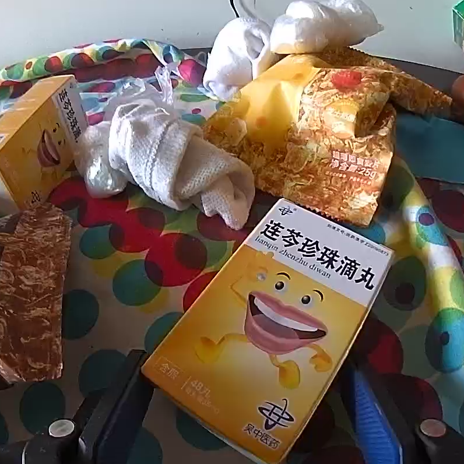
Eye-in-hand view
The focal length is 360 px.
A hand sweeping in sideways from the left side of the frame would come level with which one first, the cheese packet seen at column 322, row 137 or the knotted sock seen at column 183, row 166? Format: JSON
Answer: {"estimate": "the knotted sock"}
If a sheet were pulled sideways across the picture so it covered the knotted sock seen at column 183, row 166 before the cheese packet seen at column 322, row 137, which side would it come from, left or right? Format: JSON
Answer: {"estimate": "left"}
